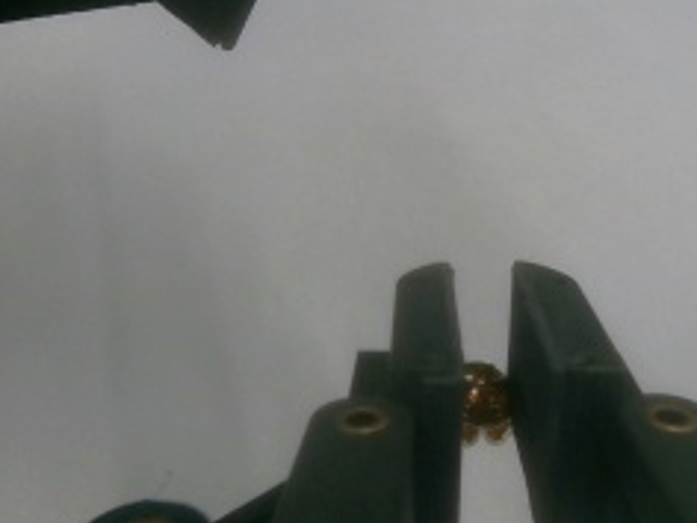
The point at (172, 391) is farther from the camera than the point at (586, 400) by 110 millimeters.
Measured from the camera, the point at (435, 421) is 69 millimeters away.
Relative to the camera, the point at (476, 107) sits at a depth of 246 millimeters.
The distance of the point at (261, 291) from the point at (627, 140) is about 140 millimeters.
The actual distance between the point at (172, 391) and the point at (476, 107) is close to 151 millimeters.
